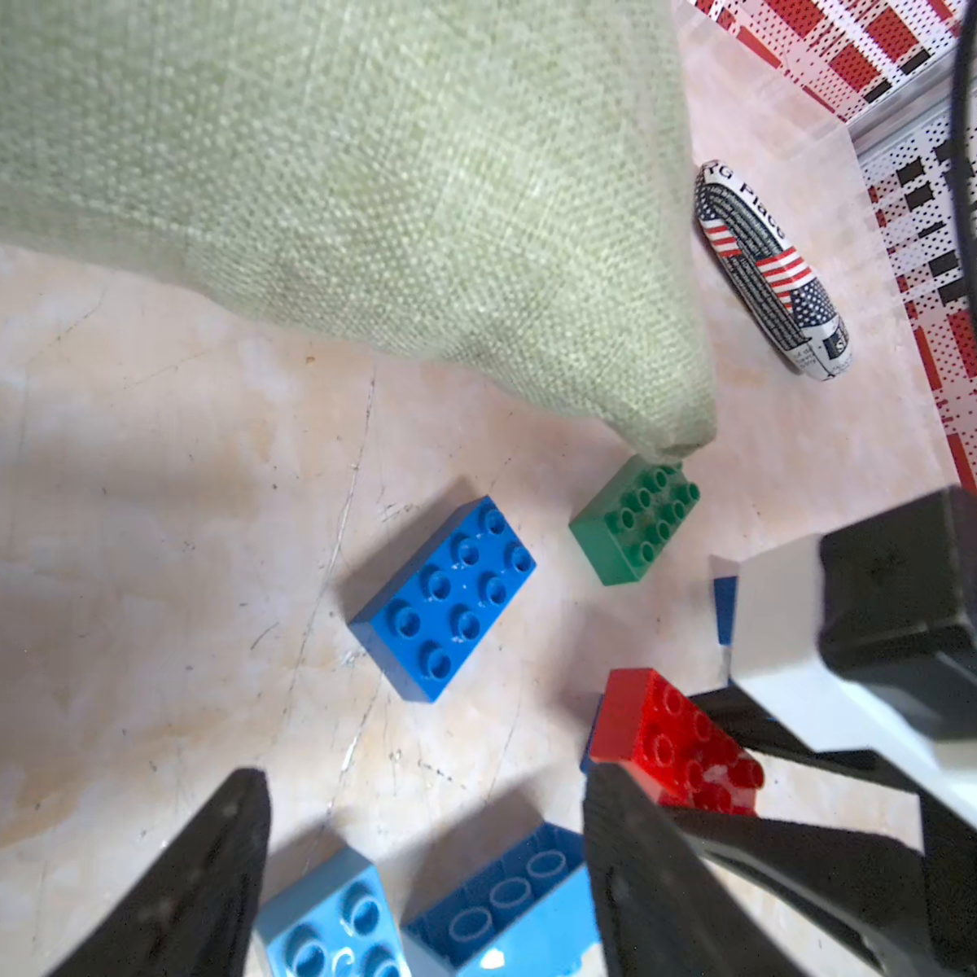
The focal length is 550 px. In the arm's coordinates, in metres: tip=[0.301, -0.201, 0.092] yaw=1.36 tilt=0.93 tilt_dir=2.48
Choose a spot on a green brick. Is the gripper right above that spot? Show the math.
Green brick: pixel (624, 527)
Going straight down, the gripper lands at: (281, 751)
Gap right in the picture ≈ 0.134 m
Gap up in the picture ≈ 0.076 m
Picture right, in the arm's axes = (cos(yaw), sin(yaw)) = (cos(1.36), sin(1.36)) = (0.209, 0.978)
Picture up, in the arm's axes = (-sin(yaw), cos(yaw)) = (-0.978, 0.209)
Move = gap right × picture right + gap up × picture up = 0.134 × (0.209, 0.978) + 0.076 × (-0.978, 0.209) = (-0.046, 0.147) m
New position = tip + move = (0.301, -0.201) + (-0.046, 0.147) = (0.255, -0.054) m
Distance to move = √((-0.046)² + 0.147²) = 0.154 m
Lined up (within 0.02 m)? 0.154 ≥ 0.02, so no
